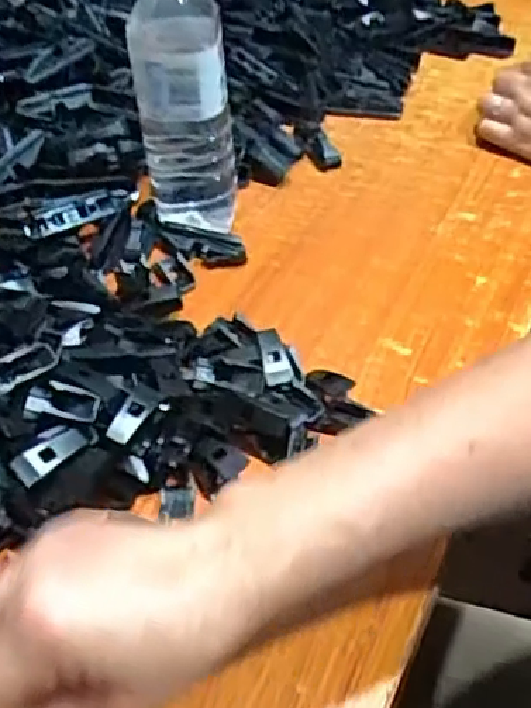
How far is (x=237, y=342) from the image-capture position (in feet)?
1.73

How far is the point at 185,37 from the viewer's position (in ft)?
1.77

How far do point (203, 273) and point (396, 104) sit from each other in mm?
291

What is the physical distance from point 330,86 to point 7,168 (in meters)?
0.31

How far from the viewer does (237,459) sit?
455 mm

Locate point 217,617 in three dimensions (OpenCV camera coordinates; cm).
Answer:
(-1.8, 9.8, 30.9)

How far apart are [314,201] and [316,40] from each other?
0.808ft

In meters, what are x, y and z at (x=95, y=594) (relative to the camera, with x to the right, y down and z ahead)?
(-0.063, 0.088, 0.301)

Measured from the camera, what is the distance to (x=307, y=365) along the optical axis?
0.52 meters

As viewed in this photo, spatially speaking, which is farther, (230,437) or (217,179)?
(217,179)

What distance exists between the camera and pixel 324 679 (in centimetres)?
37.7

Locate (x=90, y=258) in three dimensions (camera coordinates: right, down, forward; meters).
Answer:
(-0.136, -0.074, 0.626)

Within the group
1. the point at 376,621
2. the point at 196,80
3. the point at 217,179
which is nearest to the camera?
the point at 376,621

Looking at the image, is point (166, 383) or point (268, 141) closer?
point (166, 383)

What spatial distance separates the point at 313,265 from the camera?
0.60 metres

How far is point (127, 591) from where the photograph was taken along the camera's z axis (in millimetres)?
305

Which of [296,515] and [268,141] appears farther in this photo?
[268,141]

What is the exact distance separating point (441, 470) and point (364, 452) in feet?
0.10

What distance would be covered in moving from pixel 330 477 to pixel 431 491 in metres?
0.04

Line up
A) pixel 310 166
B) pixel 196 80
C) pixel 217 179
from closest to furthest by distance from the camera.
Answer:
pixel 196 80
pixel 217 179
pixel 310 166

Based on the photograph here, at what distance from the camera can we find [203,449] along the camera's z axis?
0.46 meters

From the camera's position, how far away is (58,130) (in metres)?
0.70

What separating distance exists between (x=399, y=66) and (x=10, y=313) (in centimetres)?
47.8
